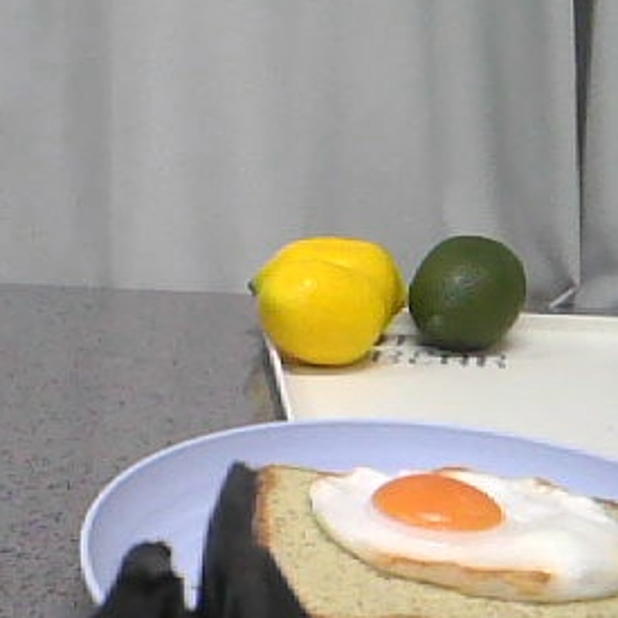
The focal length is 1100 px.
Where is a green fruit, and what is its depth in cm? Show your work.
Position in the image: (470, 286)
Edges: (410, 293), (524, 293)
Apparent size = 524 - 410 = 114 px
True size ≈ 6.6 cm
Depth = focal length · true size / apparent size = 1100 · 6.6 / 114 = 63.7 cm
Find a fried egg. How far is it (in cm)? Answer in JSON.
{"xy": [482, 533], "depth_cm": 33.0}
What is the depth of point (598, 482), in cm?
40.5
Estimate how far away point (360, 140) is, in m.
0.771
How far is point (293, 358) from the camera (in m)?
0.606
